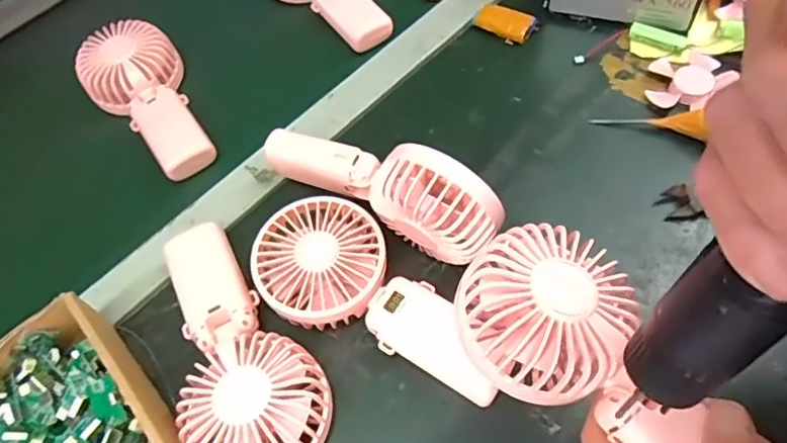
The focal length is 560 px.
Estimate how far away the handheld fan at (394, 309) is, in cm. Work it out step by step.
Endpoints: (253, 281), (497, 389)
Physical size ≈ 17.7 cm
Apparent size = √((497 − 253)² + (389 − 281)²) = 267 px
Depth = focal length × physical size / apparent size = 560 × 17.7 / 267 = 37.1 cm
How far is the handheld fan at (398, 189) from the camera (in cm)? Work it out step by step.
Endpoints: (276, 129), (485, 244)
Physical size ≈ 16.9 cm
Apparent size = √((485 − 276)² + (244 − 129)²) = 239 px
Depth = focal length × physical size / apparent size = 560 × 16.9 / 239 = 39.6 cm
